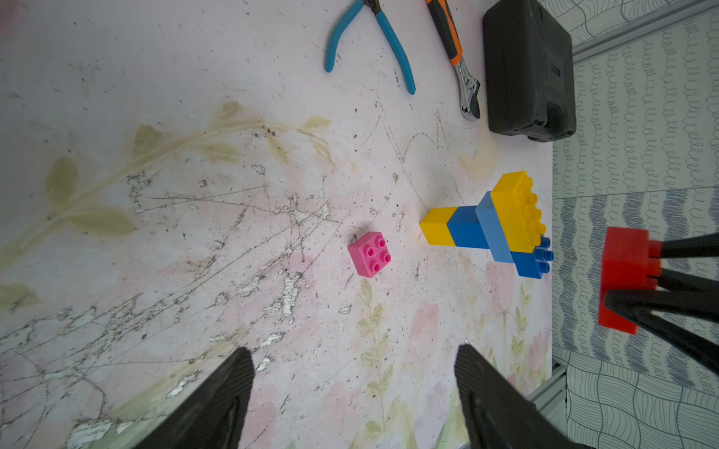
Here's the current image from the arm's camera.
Question: Which would the camera see as farther away: the orange-handled wrench near 454,51 or the loose pink brick near 369,253?
[A] the loose pink brick [B] the orange-handled wrench
Answer: B

Question: Give an estimate of the distance between the black case near 528,70 and point 455,314.
[A] 0.349 metres [B] 1.290 metres [C] 0.671 metres
Answer: A

Question: How far back is the red brick near 626,272 relative to point 179,430, as seen by the camera?
[A] 0.044 metres [B] 0.094 metres
Answer: B

